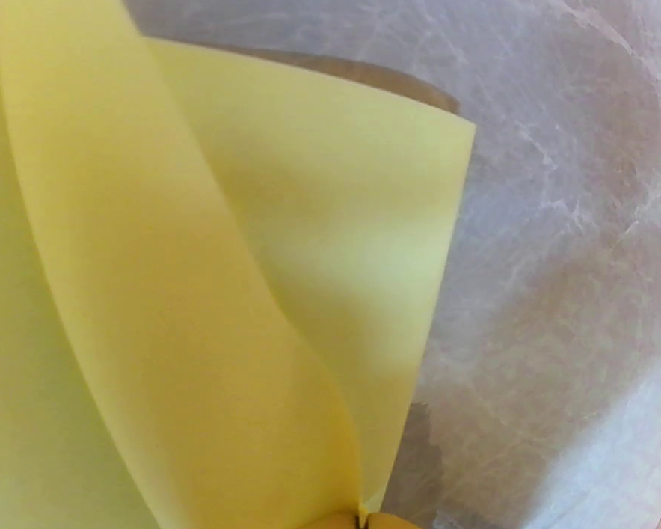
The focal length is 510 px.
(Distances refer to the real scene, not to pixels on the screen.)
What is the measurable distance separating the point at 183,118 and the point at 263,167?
0.047 feet

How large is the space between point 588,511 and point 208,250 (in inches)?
9.94

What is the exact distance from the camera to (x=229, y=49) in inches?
2.55

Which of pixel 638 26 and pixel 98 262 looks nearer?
pixel 98 262

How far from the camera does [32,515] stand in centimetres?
6.3

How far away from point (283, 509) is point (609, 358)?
13.7 cm

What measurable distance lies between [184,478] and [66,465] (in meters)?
0.02

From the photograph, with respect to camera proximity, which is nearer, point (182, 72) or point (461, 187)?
point (182, 72)

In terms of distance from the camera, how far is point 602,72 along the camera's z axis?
0.12 meters

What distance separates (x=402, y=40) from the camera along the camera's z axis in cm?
8.0

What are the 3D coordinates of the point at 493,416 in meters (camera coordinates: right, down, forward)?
(0.044, 0.041, 0.127)

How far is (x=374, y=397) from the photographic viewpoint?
98 mm

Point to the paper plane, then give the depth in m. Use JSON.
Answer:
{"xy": [112, 295], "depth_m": 0.063}

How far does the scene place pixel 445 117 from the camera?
90 mm

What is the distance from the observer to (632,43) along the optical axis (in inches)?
4.92

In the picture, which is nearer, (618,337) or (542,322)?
(542,322)

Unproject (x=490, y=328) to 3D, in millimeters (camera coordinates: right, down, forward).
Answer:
(38, 15, 114)

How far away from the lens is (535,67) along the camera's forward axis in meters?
0.10
